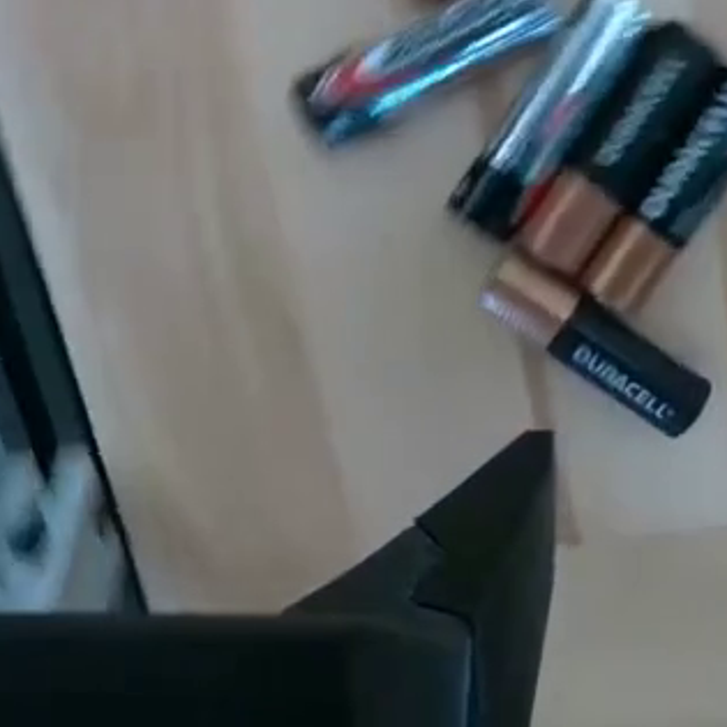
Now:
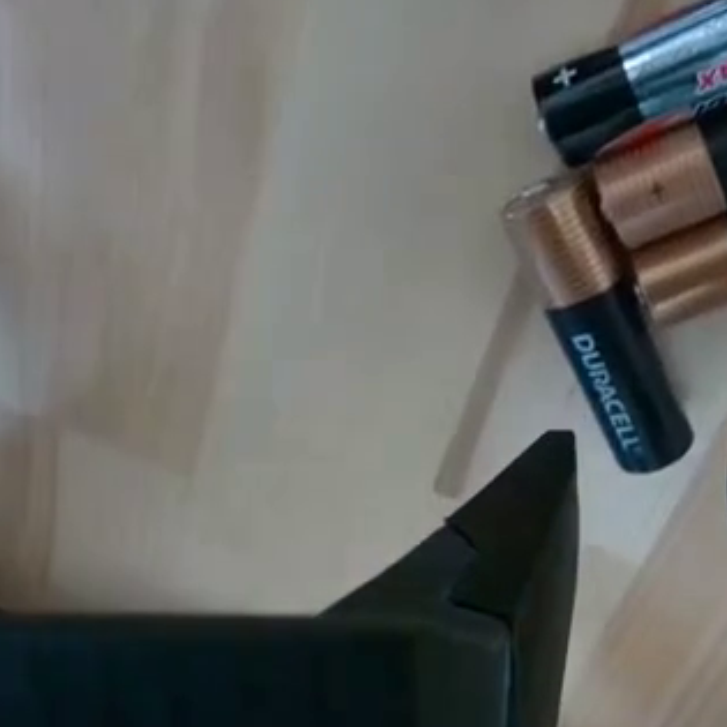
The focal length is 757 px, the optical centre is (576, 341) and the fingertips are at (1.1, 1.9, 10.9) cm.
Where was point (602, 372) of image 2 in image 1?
[608, 369]
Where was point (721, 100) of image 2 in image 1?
[572, 138]
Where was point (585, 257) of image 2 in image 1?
[548, 297]
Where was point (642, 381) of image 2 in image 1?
[643, 362]
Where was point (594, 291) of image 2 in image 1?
[568, 316]
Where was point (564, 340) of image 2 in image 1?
[567, 361]
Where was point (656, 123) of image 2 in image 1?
[542, 179]
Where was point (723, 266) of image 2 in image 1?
[645, 247]
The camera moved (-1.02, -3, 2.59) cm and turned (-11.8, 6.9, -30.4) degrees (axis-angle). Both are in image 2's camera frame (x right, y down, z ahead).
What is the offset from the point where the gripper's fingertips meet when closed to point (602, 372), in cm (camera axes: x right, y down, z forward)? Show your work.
Match in image 1: (608, 369)
Lens distortion: small
Without the rotation = (608, 369) rotated by (11.8, -6.9, 30.4) degrees = (543, 208)
Shift in y = 208 - 372 = -164 px
Pixels from centre = 208 - 341 = -133 px
Depth = (focal length * move down - pixels from centre * move ahead) / shift = (757 * (-3) - (-133) * 2.59) / (-164) = (-2271 - (-344.47)) / (-164) = -1926.53 / (-164) = 11.7 cm
Right of the camera = (x - centre x) * depth / focal length = (602 - 576) * 11.7 / 757 = 0.4 cm
Down from the camera = (y - centre y) * depth / focal length = (372 - 341) * 11.7 / 757 = 0.5 cm
From the fingertips = (right, down, depth) - fingertips = (0.4, 0.5, 11.7) - (1.1, 1.9, 10.9) = (-0.7, -1.4, 0.8) cm
Between the fingers? maybe
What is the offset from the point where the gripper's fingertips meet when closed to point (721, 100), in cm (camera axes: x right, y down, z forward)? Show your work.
Match in image 1: (572, 138)
Lens distortion: small
Without the rotation = (572, 138) rotated by (11.8, -6.9, 30.4) degrees = (635, -30)
Shift in y = -30 - 100 = -130 px
Pixels from centre = -30 - 341 = -371 px
Depth = (focal length * move down - pixels from centre * move ahead) / shift = (757 * (-3) - (-371) * 2.59) / (-130) = (-2271 - (-960.89)) / (-130) = -1310.11 / (-130) = 10.1 cm
Right of the camera = (x - centre x) * depth / focal length = (721 - 576) * 10.1 / 757 = 1.9 cm
Down from the camera = (y - centre y) * depth / focal length = (100 - 341) * 10.1 / 757 = -3.2 cm
From the fingertips = (right, down, depth) - fingertips = (1.9, -3.2, 10.1) - (1.1, 1.9, 10.9) = (0.8, -5.1, -0.8) cm
Between the fingers? no
